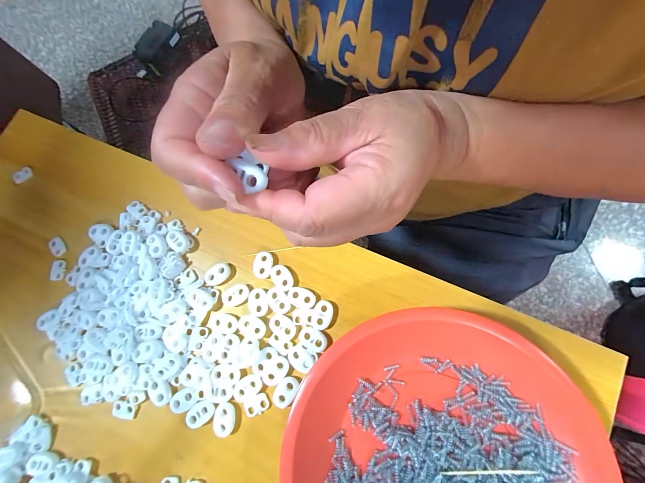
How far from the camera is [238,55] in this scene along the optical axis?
0.144m

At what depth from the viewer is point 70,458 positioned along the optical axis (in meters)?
0.227

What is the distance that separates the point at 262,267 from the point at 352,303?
0.079m

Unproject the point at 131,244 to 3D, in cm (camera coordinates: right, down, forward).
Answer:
(-16.2, 0.3, 24.9)

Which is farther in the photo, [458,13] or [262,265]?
[262,265]

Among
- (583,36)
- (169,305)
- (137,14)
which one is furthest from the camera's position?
(137,14)

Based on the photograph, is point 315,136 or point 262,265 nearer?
point 315,136

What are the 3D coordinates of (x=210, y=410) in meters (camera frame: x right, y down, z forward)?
(-0.084, 0.127, 0.220)

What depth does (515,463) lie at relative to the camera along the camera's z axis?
0.615ft

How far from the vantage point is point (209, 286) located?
24.5 cm

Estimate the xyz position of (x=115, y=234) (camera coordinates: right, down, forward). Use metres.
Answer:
(-0.182, -0.006, 0.257)

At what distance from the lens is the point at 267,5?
0.602 feet

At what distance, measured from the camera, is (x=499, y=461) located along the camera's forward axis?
18.9 centimetres

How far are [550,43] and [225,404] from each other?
288 millimetres

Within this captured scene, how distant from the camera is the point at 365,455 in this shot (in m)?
0.204

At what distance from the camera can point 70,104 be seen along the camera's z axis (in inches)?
38.13

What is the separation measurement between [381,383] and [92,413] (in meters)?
0.230

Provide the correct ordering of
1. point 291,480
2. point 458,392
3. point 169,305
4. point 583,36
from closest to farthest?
point 583,36
point 291,480
point 458,392
point 169,305

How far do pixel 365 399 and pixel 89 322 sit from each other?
23.2 centimetres

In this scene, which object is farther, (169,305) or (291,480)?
(169,305)

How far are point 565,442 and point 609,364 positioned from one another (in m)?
0.067

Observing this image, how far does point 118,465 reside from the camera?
0.221 m

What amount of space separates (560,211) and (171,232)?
0.377m
